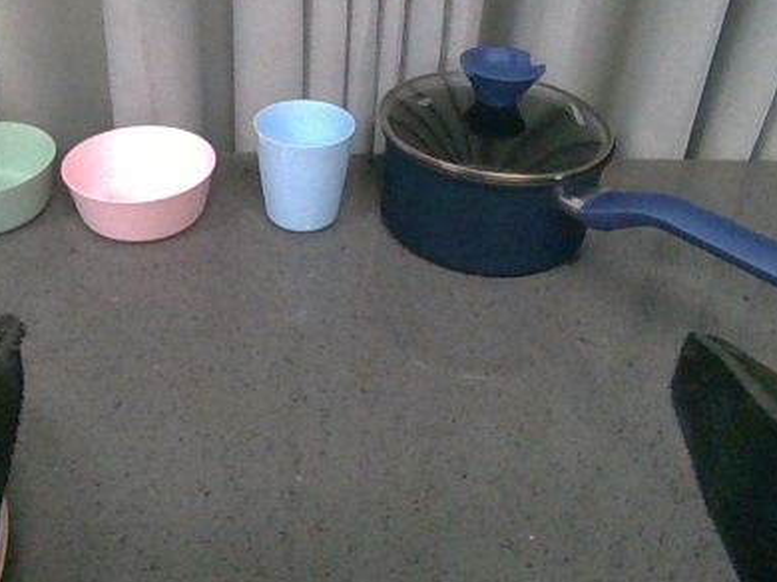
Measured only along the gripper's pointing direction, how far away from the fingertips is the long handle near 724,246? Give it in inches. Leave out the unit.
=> 11.2
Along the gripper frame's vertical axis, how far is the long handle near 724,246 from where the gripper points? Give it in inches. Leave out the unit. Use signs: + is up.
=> -7.2
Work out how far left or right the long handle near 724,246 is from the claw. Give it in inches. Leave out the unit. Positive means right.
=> 9.5
